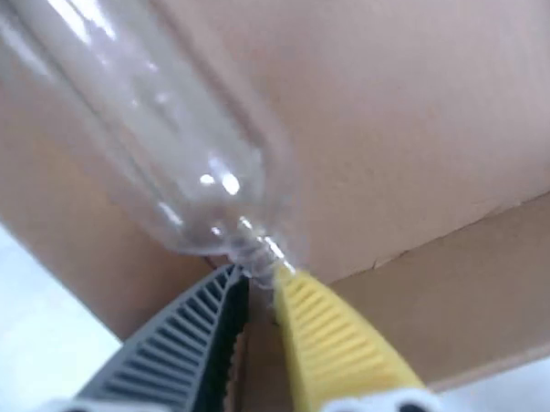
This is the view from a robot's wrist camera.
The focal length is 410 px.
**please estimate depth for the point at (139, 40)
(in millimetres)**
133 millimetres

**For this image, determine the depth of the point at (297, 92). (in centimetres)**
12.9 centimetres

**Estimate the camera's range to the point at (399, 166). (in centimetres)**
13.7 centimetres

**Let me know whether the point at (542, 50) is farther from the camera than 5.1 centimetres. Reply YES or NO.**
YES

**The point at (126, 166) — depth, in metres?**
0.143 metres

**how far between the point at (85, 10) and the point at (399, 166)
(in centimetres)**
11.1 centimetres

